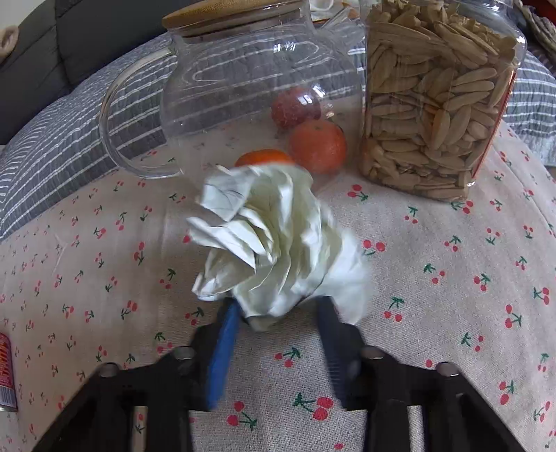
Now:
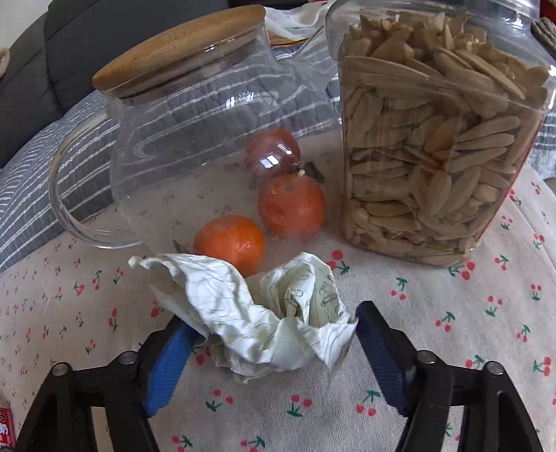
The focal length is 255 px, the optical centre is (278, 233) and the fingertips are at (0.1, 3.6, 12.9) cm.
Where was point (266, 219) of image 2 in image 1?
[298, 155]
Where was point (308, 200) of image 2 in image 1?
[334, 139]
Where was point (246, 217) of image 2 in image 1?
[281, 151]
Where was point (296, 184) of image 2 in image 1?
[324, 126]
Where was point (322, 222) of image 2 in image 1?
[344, 162]
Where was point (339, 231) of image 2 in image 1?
[358, 171]
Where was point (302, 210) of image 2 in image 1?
[329, 147]
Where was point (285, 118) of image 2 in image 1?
[311, 81]
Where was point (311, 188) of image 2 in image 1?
[336, 130]
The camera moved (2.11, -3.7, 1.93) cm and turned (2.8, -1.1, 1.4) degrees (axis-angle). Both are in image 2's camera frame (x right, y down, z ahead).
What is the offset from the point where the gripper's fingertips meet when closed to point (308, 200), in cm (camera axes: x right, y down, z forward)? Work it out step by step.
Match in image 1: (334, 139)
Lens distortion: too large to triangulate
Estimated depth ≈ 13.7 cm
Right of the camera = (x − centre x) × depth / focal length = (308 − 278) × 13.7 / 255 = 1.6 cm
Down from the camera = (y − centre y) × depth / focal length = (200 − 233) × 13.7 / 255 = -1.8 cm
From the fingertips = (right, down, depth) − fingertips = (1.6, -1.8, 13.7) − (0.1, 3.6, 12.9) = (1.5, -5.4, 0.8) cm
Would closing now pinch that exact spot? no
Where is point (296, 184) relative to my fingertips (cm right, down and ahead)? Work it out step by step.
Match in image 1: (324, 126)
Lens distortion: too large to triangulate
Estimated depth ≈ 13.5 cm
Right of the camera = (x − centre x) × depth / focal length = (296 − 278) × 13.5 / 255 = 1.0 cm
Down from the camera = (y − centre y) × depth / focal length = (184 − 233) × 13.5 / 255 = -2.6 cm
From the fingertips = (right, down, depth) − fingertips = (1.0, -2.6, 13.5) − (0.1, 3.6, 12.9) = (0.9, -6.2, 0.6) cm
Would closing now pinch that exact spot? no
